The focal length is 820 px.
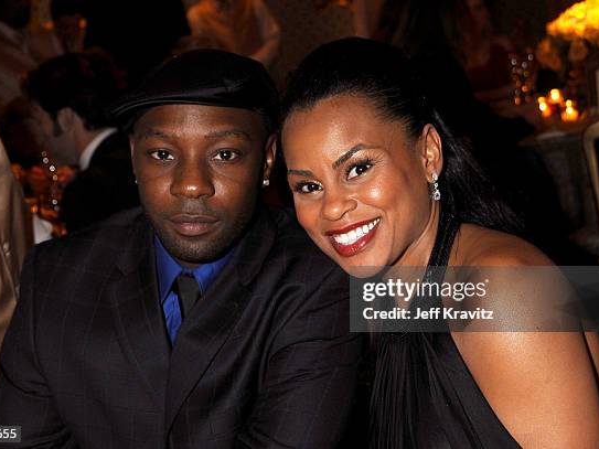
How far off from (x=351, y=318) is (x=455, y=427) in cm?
38

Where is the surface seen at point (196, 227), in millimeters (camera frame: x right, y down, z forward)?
(-200, 6, 1589)

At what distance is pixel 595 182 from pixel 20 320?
84.8 inches

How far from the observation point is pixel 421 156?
1.46 meters

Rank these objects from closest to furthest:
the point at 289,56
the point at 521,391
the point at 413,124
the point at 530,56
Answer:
the point at 521,391 → the point at 413,124 → the point at 530,56 → the point at 289,56

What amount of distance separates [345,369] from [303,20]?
6.25 metres

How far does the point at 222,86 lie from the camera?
1569mm

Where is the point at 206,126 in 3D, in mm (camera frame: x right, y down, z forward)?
(-179, -190, 1575)

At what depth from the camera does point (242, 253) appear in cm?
164

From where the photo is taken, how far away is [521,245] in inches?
52.5

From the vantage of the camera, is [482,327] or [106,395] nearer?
[482,327]

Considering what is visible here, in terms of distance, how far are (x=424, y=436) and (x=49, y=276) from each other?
0.83 m

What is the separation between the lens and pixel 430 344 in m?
1.36

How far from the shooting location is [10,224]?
190 centimetres

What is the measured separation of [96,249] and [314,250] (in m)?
0.46

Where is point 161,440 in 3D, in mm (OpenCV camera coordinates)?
(-259, 405, 1526)

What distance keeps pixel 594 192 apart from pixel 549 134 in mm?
903

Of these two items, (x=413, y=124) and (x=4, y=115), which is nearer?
(x=413, y=124)

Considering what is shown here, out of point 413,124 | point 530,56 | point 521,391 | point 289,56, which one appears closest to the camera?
point 521,391

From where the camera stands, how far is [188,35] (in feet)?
17.6

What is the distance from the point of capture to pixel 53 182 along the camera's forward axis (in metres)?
3.32

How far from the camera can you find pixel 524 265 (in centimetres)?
127

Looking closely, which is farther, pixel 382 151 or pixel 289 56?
pixel 289 56
